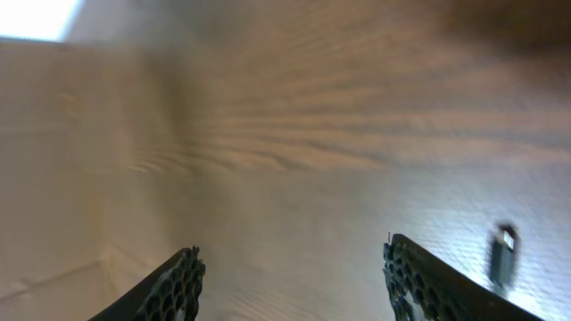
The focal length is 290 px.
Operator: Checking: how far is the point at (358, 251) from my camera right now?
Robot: approximately 21.9 cm
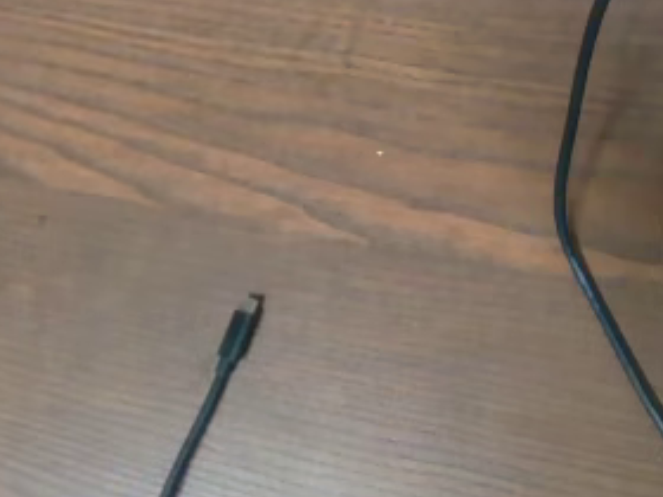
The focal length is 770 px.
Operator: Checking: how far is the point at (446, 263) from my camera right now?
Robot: approximately 33.7 cm
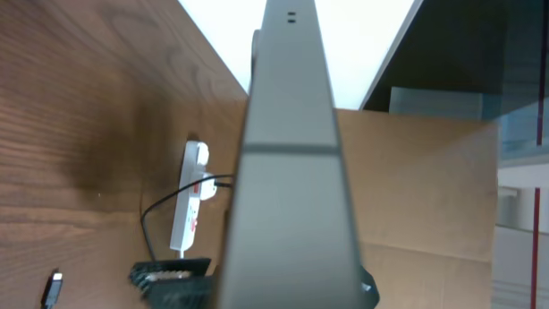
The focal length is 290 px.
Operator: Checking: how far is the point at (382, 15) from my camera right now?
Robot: approximately 46.4 cm
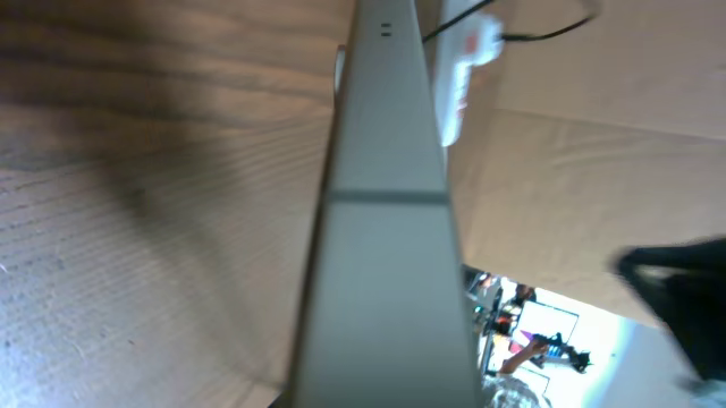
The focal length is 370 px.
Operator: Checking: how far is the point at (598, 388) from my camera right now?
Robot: approximately 268.5 cm
